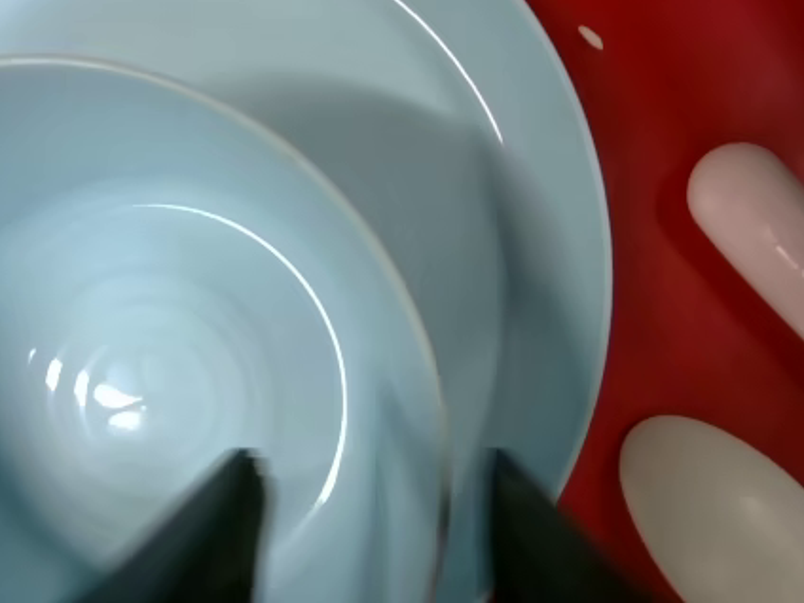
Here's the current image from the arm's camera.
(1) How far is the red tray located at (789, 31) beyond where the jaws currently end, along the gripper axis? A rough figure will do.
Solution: 0.07 m
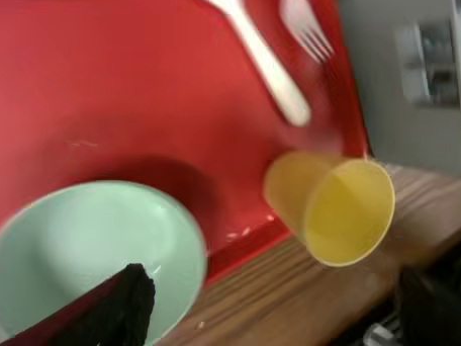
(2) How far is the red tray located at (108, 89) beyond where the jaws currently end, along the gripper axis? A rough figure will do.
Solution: 0.14 m
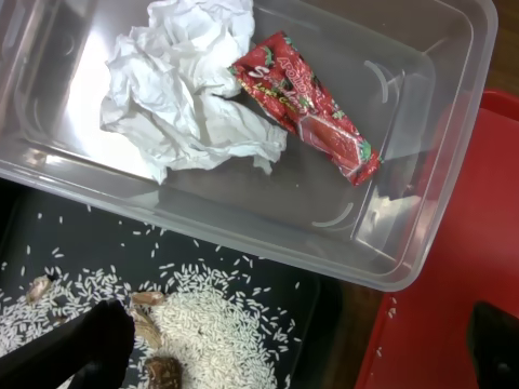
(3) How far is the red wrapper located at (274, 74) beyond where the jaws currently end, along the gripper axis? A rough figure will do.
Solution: 0.21 m
